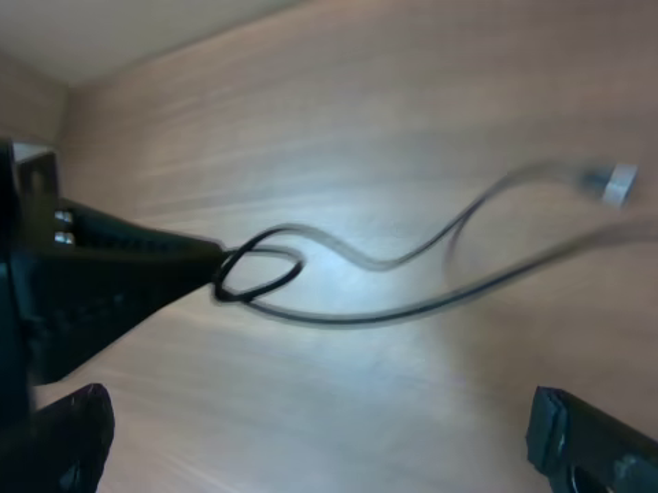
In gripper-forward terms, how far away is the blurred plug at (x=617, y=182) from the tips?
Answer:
8.3 inches
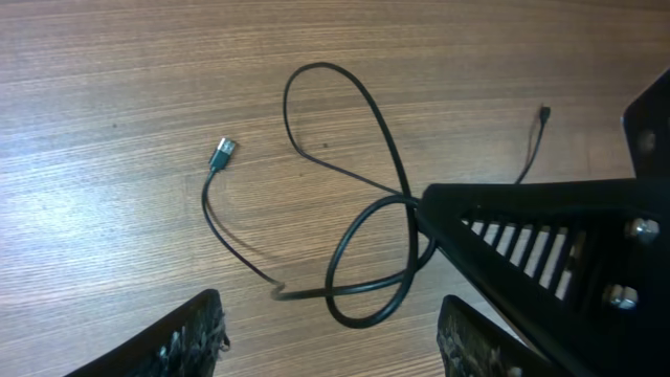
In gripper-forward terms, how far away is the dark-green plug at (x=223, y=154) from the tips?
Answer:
9.5 inches
